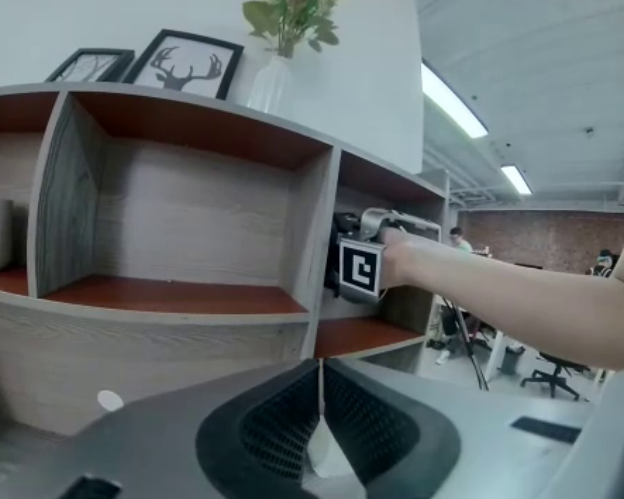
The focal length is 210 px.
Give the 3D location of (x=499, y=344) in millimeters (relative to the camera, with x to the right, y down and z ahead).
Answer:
(1933, 997, 1635)

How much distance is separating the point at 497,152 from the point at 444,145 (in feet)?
3.056

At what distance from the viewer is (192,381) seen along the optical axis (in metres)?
0.314

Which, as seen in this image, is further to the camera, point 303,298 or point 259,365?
point 259,365

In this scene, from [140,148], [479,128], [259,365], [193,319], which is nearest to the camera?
[193,319]

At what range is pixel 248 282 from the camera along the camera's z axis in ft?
1.136

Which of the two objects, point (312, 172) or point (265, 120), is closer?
point (265, 120)

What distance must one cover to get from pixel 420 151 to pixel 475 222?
532.0 cm

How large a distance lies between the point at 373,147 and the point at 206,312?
0.452 metres

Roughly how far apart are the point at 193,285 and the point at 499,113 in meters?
3.228

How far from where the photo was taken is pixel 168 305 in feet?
0.666

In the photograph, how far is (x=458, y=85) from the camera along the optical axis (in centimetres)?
156.6

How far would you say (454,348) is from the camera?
2.356 metres

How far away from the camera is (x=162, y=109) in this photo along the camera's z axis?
176 mm

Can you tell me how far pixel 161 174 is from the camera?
0.272 metres

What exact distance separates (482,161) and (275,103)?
4.152m

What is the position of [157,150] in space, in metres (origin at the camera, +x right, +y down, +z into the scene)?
(-0.233, -0.148, 0.263)

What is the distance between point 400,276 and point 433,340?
307.0cm

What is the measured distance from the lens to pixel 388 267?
23.6 centimetres

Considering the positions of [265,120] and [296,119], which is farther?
[296,119]

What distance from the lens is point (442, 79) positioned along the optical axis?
1208mm

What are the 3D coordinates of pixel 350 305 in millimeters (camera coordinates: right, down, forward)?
(82, 121, 445)

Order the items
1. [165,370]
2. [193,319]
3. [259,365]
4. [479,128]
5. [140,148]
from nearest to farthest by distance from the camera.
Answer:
1. [193,319]
2. [140,148]
3. [165,370]
4. [259,365]
5. [479,128]
